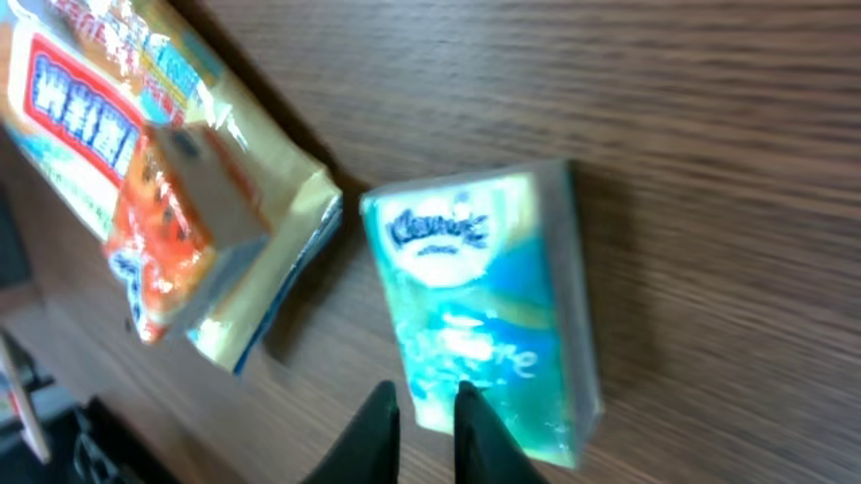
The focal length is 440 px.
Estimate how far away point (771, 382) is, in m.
0.100
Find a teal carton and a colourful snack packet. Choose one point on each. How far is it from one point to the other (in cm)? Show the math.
Teal carton: at (474, 239), depth ≈ 10.2 cm
Colourful snack packet: at (112, 71), depth ≈ 18.1 cm
Gap in the image plane ≈ 15.9 cm
Depth gap = 18.1 - 10.2 = 7.9 cm
Distance = √(gap in the image plane² + depth gap²) = √(15.9² + 7.9²) = 17.8 cm
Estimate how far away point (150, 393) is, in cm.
36.6
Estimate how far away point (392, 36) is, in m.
0.128
